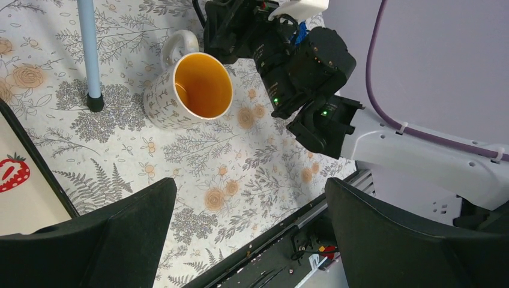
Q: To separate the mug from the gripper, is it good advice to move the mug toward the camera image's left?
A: yes
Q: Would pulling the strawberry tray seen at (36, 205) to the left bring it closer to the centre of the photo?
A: no
